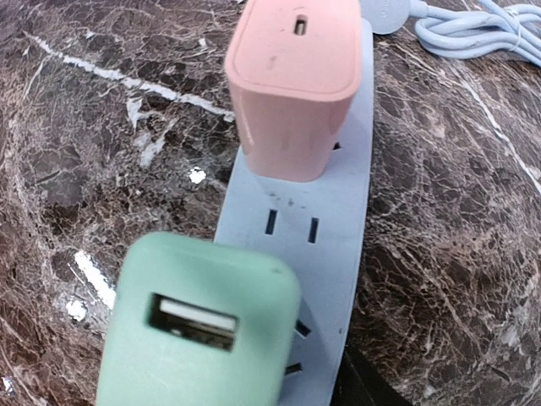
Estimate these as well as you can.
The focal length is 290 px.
If I want to set a napkin beside the pink charger plug on the side away from the green USB charger, which side of the pink charger plug is that in the image, right or left?
Right
In a horizontally flipped copy of this photo, is the pink charger plug to the right or left of the green USB charger?
Left
Sorting the pink charger plug and the green USB charger by pixel row counted from the top, smallest first, which ends up first in the list: the pink charger plug or the green USB charger?
The pink charger plug
